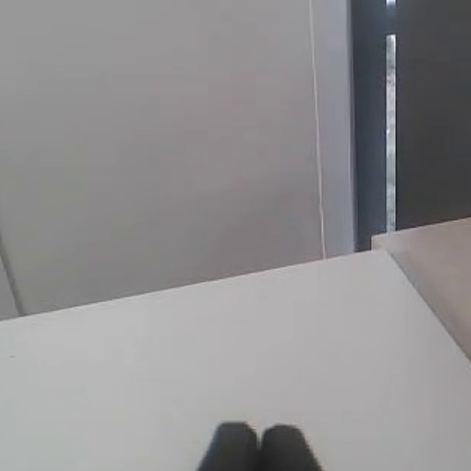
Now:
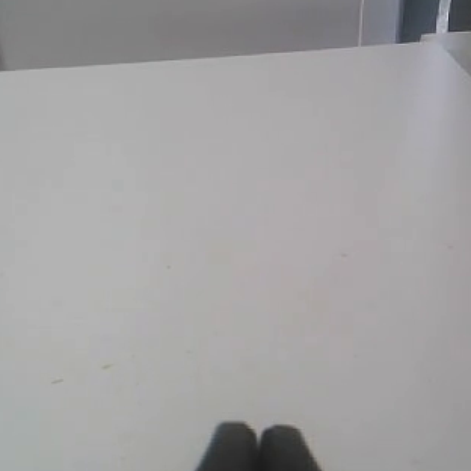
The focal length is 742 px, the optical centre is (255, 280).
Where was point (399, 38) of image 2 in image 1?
[353, 208]
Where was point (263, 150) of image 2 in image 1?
[253, 385]
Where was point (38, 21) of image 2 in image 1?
[40, 235]
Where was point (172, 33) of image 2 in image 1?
[157, 229]
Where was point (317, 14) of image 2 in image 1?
[280, 198]
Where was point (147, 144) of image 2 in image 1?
[157, 388]
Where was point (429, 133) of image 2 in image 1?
[385, 354]
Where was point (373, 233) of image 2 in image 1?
[349, 468]
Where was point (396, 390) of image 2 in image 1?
out of view
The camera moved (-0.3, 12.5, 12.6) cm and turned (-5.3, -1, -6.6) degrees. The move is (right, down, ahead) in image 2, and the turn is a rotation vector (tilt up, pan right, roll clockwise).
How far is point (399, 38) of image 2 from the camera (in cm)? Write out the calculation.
In image 1: (353, 208)
Lens distortion: small
Without the rotation = (353, 208) rotated by (5.3, 1, 6.6) degrees = (379, 151)
Shift in y = 151 - 38 = 113 px
Pixels from centre = 151 - 280 = -129 px
Depth = (focal length * move down - pixels from centre * move ahead) / shift = (742 * 12.5 - (-129) * 12.6) / 113 = (9275 - (-1625.4)) / 113 = 10900.4 / 113 = 96.5 cm
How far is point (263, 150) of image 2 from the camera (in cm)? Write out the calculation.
In image 1: (253, 385)
Lens distortion: small
Without the rotation = (253, 385) rotated by (5.3, 1, 6.6) degrees = (258, 316)
Shift in y = 316 - 150 = 166 px
Pixels from centre = 316 - 280 = 36 px
Depth = (focal length * move down - pixels from centre * move ahead) / shift = (742 * 12.5 - 36 * 12.6) / 166 = (9275 - 453.6) / 166 = 8821.4 / 166 = 53.1 cm
